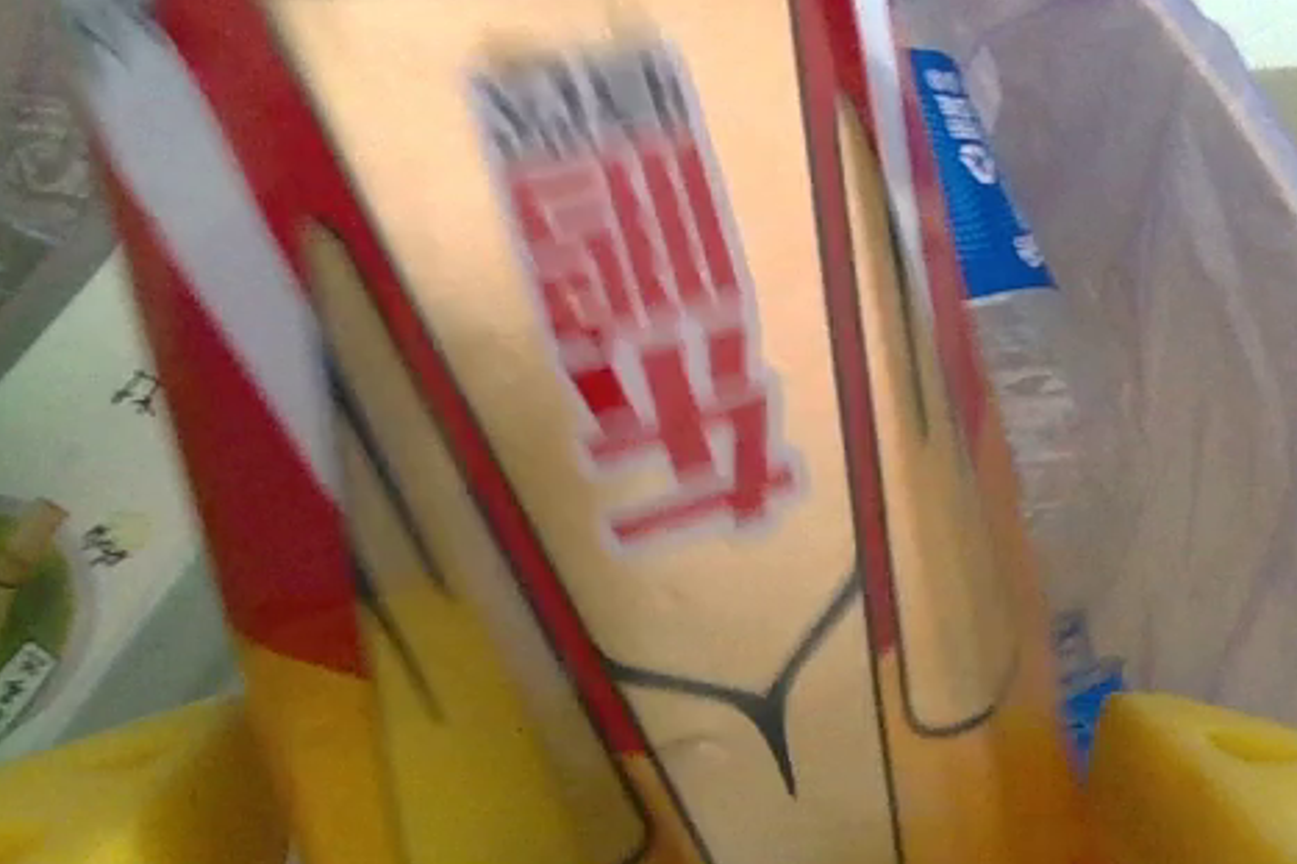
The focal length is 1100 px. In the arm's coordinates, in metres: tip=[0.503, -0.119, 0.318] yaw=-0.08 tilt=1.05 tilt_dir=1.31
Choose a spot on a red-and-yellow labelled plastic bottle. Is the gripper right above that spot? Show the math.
Red-and-yellow labelled plastic bottle: at (612, 379)
Going straight down, the gripper lands at: (686, 754)
Gap right in the image ~ -0.016 m
Gap up in the image ~ 0.014 m
Image right, in the arm's axes = (cos(yaw), sin(yaw)) = (cos(-0.08), sin(-0.08)) = (0.997, -0.080)
Image up, in the arm's axes = (-sin(yaw), cos(yaw)) = (0.080, 0.997)
Move = gap right * image right + gap up * image up = -0.016 * (0.997, -0.080) + 0.014 * (0.080, 0.997) = (-0.015, 0.015) m
Target = tip + move = (0.503, -0.119) + (-0.015, 0.015) = (0.488, -0.104) m
Length of the move = sqrt((-0.015)**2 + 0.015**2) = 0.021 m
Lined up (within 0.02 m)? 0.021 >= 0.02, so no
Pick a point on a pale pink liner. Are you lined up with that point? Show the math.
Pale pink liner: at (1278, 379)
Going straight down, the gripper lands at: (686, 754)
Gap right in the image ~ 0.091 m
Gap up in the image ~ 0.057 m
Image right, in the arm's axes = (cos(yaw), sin(yaw)) = (cos(-0.08), sin(-0.08)) = (0.997, -0.080)
Image up, in the arm's axes = (-sin(yaw), cos(yaw)) = (0.080, 0.997)
Move = gap right * image right + gap up * image up = 0.091 * (0.997, -0.080) + 0.057 * (0.080, 0.997) = (0.095, 0.050) m
Target = tip + move = (0.503, -0.119) + (0.095, 0.050) = (0.598, -0.069) m
Length of the move = sqrt(0.095**2 + 0.050**2) = 0.107 m
Lined up (within 0.02 m)? 0.107 >= 0.02, so no
